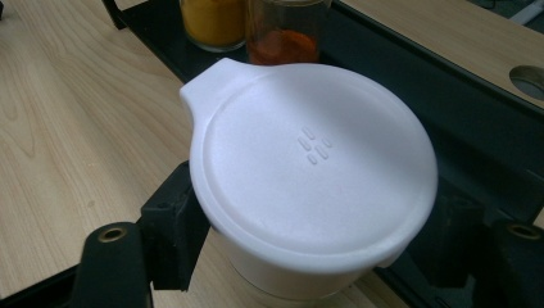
**Question:** Could you tell me whether the white lid would fit into a gap 31 millimeters wide?
1: Yes
2: No
**Answer:** 2

